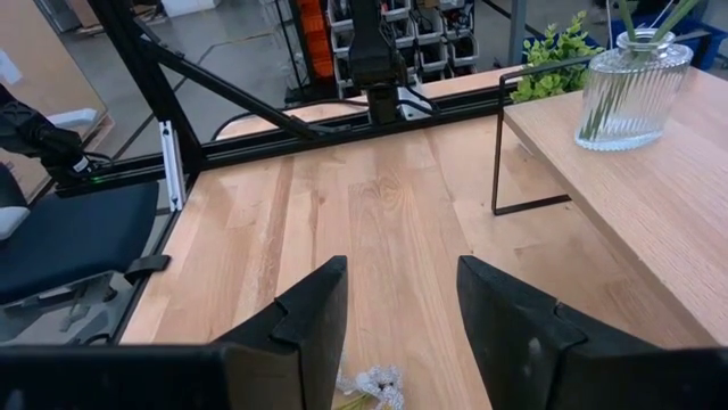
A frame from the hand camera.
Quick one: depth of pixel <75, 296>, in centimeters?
Roughly 104.6 centimeters
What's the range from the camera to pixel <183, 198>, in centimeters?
Roughly 61.2 centimeters
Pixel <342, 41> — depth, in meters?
Roughly 2.173 meters
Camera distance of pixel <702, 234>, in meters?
Roughly 0.223 meters
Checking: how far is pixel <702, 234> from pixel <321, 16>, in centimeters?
Roughly 246.4 centimeters
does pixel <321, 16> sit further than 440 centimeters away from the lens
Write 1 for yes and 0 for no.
0
